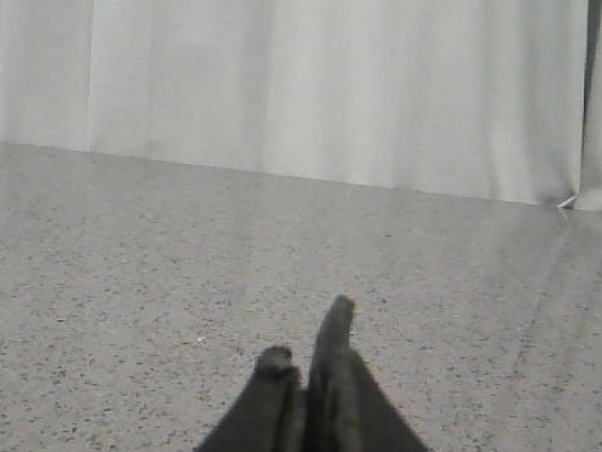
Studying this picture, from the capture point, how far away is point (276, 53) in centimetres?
75.7

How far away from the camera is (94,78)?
30.17 inches

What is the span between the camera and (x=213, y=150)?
2.594 ft

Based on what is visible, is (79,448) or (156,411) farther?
(156,411)

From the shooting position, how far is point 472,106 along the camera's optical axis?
773 mm

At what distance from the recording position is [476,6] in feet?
2.428

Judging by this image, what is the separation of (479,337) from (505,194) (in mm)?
399

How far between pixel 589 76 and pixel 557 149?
0.079 m

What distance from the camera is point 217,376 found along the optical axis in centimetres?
35.6

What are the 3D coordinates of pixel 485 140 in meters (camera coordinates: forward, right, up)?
(0.785, 0.196, 0.091)

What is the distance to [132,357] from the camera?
0.367 m

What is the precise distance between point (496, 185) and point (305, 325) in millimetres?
443

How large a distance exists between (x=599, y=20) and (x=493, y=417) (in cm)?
53.9

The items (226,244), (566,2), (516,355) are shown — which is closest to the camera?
(516,355)

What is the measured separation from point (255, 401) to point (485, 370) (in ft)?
1.040

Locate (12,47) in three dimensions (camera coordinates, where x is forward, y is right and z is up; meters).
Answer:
(0.757, -0.288, 0.178)

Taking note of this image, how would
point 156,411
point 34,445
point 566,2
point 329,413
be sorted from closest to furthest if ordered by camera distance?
point 329,413, point 34,445, point 156,411, point 566,2

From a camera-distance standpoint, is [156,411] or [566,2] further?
[566,2]

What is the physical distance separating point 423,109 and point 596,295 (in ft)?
0.999

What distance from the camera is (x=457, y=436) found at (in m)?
0.329

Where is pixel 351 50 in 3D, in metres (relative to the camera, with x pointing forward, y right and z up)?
(0.755, 0.051, 0.178)

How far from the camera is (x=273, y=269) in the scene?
51.3 cm

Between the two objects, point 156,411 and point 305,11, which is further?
point 305,11
